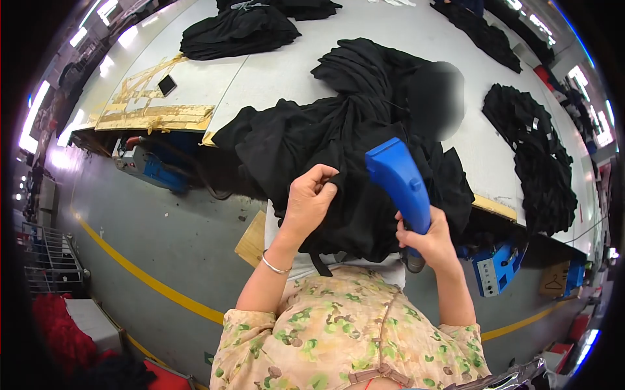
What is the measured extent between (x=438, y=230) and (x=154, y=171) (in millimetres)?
1401

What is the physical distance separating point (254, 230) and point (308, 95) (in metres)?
0.476

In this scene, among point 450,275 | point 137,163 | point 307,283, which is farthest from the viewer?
point 137,163

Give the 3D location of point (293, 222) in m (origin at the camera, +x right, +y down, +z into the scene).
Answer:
(-0.040, 0.029, 0.294)

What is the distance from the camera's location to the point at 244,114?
1.726ft

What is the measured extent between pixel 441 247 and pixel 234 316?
0.359m

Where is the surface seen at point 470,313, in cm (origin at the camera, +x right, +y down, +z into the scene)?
(29.2, 21.7, 26.0)

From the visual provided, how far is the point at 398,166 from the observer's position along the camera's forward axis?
235 mm

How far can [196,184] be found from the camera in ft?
4.163

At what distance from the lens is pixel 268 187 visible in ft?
1.299

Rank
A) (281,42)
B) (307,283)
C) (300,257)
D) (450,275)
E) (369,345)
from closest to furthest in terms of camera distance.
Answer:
1. (369,345)
2. (450,275)
3. (307,283)
4. (300,257)
5. (281,42)

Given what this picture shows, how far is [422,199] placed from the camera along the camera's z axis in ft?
0.760

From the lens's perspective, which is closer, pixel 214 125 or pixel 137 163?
pixel 214 125

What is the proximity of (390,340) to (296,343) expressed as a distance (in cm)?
12.2

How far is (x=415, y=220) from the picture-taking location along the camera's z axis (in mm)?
250

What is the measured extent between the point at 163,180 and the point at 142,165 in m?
0.304

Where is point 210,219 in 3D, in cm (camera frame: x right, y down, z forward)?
(-79.5, 12.1, 128.6)

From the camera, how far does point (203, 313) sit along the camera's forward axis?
116.9 centimetres

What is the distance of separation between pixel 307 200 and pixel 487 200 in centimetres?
64.1

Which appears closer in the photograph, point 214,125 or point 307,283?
point 307,283

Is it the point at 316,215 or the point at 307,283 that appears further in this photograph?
the point at 307,283

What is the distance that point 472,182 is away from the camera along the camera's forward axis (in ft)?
1.730

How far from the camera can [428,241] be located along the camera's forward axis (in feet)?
0.814
